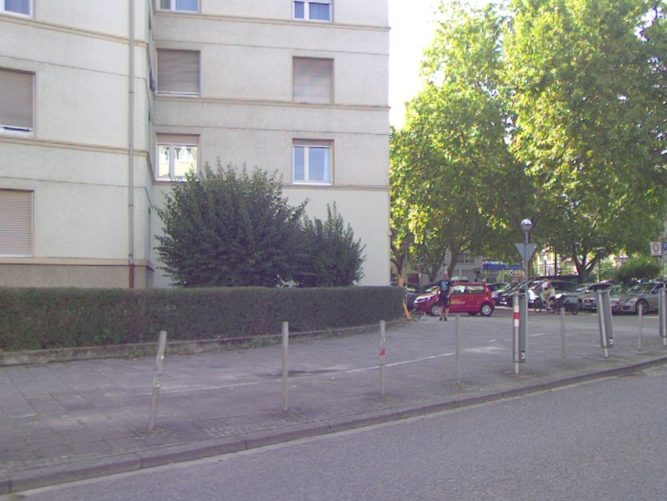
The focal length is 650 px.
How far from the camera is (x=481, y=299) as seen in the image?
2974 cm

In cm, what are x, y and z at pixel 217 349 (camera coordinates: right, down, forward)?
(-211, 172, 1157)

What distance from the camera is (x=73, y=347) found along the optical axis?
10334 millimetres

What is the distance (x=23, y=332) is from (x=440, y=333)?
9.03 m

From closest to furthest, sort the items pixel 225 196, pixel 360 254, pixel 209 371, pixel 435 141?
pixel 209 371
pixel 225 196
pixel 360 254
pixel 435 141

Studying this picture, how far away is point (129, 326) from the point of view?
11.2 metres

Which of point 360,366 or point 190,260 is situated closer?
point 360,366

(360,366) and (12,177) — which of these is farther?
(12,177)

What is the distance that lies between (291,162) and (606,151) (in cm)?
1341

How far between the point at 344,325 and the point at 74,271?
24.5 ft

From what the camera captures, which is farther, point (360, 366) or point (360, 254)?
point (360, 254)

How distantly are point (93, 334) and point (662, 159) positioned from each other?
30.0 meters

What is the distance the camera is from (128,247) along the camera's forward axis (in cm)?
1782

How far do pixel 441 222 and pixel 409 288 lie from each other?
29.7 m

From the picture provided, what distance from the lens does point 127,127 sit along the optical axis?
17.9m

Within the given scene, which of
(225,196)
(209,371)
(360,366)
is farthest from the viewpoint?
(225,196)

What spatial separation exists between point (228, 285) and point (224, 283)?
14 centimetres

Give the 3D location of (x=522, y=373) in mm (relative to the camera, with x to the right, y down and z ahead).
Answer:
(2724, 1707, 9501)

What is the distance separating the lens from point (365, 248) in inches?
989

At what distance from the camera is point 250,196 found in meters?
16.1

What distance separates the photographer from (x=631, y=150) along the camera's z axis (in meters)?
28.5

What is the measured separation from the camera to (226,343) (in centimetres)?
1236

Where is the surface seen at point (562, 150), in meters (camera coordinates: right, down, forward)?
(9.86, -4.11, 28.74)
